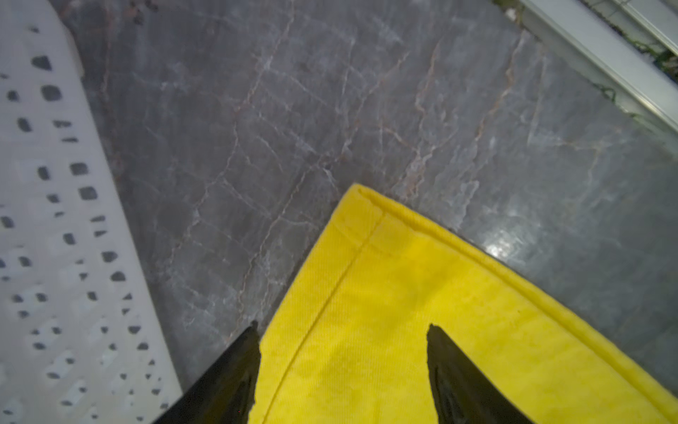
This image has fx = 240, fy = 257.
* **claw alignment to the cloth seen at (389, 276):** Right 2.1 centimeters, up 1.7 centimeters
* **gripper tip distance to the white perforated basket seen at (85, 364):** 9.2 centimeters
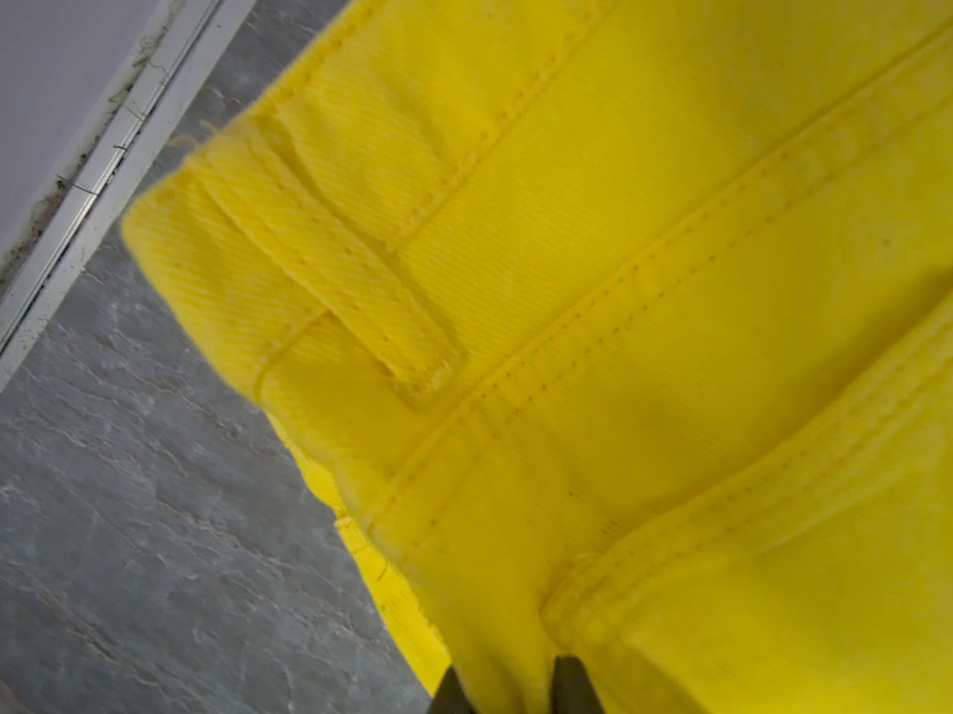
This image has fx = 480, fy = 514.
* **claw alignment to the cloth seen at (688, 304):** Right 4.0 centimeters, up 6.2 centimeters
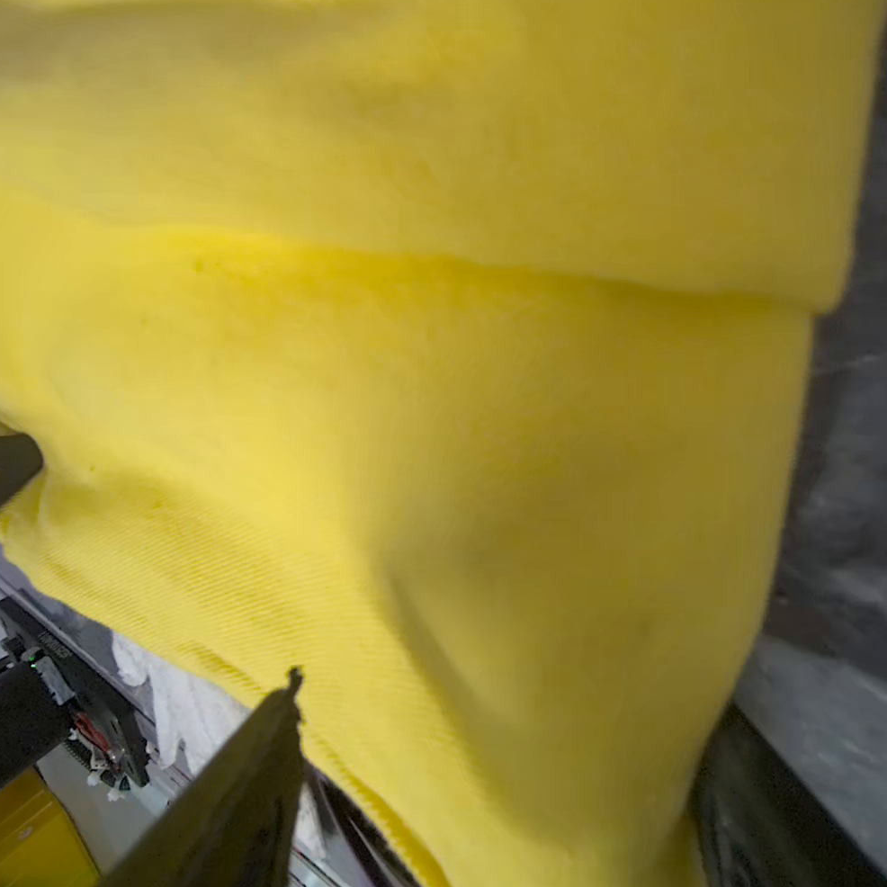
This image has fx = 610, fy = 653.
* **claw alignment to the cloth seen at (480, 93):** Left 0.1 centimeters, up 8.5 centimeters
